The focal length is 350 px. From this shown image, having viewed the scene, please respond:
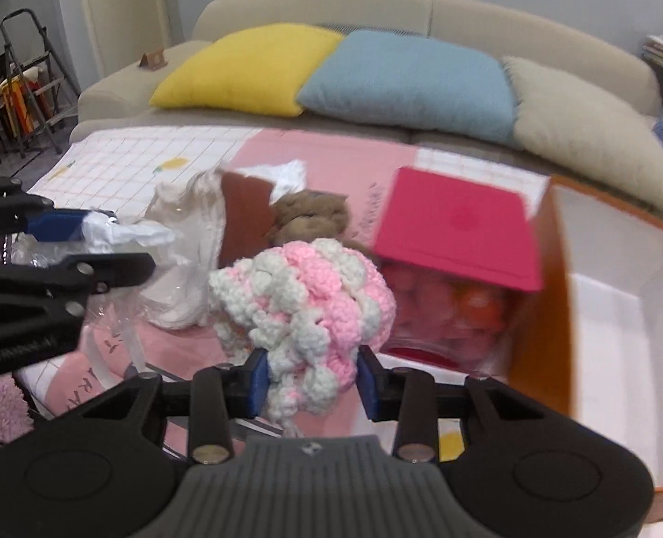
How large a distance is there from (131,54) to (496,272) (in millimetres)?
2978

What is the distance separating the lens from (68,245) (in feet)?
0.468

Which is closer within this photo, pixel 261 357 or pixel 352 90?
pixel 261 357

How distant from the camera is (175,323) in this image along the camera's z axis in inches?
11.87

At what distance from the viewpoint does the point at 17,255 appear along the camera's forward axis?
121mm

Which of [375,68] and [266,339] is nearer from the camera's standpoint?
[266,339]

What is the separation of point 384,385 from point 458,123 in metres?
0.596

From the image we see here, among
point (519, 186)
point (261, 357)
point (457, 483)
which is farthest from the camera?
point (519, 186)

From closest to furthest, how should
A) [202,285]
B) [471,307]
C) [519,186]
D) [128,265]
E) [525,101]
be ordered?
[128,265] → [471,307] → [202,285] → [519,186] → [525,101]

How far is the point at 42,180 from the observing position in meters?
0.566

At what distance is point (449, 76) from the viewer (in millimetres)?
572

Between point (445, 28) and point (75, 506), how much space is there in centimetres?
133.8

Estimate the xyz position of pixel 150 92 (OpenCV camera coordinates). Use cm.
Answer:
(-53.1, -52.7, 84.5)

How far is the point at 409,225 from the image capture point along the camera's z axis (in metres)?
0.239

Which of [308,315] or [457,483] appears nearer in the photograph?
[457,483]

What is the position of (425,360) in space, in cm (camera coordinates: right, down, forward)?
(8.2, 7.9, 29.1)

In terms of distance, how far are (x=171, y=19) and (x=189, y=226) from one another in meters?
3.048

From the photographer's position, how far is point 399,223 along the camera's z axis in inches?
9.43

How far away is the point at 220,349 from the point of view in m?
0.304

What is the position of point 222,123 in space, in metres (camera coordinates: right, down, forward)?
(-0.224, -0.304, 0.665)

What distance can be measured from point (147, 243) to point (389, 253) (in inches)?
5.62

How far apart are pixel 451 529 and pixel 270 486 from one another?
29 millimetres

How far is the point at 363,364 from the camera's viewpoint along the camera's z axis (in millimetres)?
112
